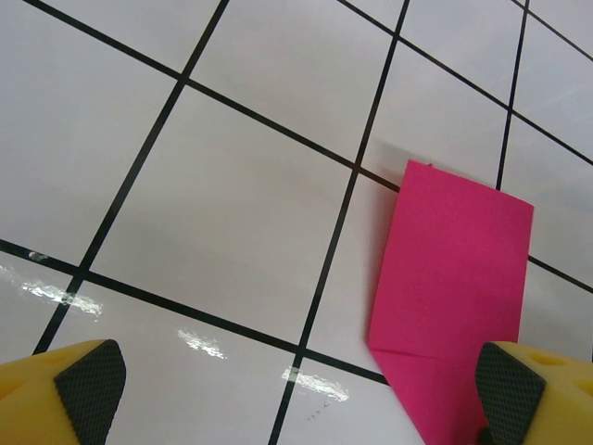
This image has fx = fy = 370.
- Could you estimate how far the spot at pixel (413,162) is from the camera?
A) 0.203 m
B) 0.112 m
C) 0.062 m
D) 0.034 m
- A
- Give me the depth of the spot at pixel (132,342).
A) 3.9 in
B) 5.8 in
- B
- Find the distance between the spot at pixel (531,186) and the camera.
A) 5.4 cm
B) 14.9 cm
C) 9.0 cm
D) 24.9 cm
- D
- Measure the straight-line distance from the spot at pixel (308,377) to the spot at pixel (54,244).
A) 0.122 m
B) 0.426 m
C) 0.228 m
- A
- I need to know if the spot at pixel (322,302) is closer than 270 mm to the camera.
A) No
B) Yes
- B
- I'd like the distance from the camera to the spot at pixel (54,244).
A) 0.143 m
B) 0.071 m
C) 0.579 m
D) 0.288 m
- A
